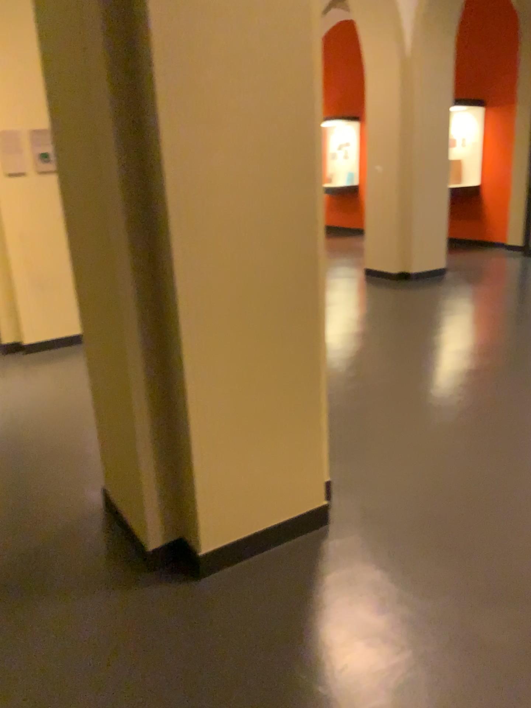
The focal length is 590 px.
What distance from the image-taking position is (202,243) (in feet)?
6.00

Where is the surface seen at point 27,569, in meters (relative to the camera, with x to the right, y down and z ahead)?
(-0.87, 0.82, 2.19)

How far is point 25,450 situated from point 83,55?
7.12ft

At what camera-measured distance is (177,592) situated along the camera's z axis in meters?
2.03

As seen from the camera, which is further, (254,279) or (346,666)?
(254,279)

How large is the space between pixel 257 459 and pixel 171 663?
698 mm

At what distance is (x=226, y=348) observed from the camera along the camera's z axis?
1.96 meters

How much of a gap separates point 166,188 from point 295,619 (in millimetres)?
1392

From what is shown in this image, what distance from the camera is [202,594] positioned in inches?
79.2

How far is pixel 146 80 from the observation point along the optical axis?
1651 mm

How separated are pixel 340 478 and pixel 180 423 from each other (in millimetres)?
1065

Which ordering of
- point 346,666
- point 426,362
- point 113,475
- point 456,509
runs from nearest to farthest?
point 346,666
point 113,475
point 456,509
point 426,362

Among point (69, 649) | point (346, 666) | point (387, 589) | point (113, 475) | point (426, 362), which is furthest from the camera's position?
point (426, 362)

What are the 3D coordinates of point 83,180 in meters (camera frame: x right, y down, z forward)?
(-0.54, -0.50, 1.77)

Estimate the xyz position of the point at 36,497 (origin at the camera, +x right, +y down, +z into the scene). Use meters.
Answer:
(-1.03, 0.68, 2.68)

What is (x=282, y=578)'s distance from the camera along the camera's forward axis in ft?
6.81

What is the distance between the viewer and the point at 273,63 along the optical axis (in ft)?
5.99

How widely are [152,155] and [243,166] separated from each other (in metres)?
0.28

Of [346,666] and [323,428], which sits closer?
[346,666]

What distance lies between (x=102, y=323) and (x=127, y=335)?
14 cm

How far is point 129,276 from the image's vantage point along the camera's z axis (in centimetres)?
186

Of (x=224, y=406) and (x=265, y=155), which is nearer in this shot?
(x=265, y=155)

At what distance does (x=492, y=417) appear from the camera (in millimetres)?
3273
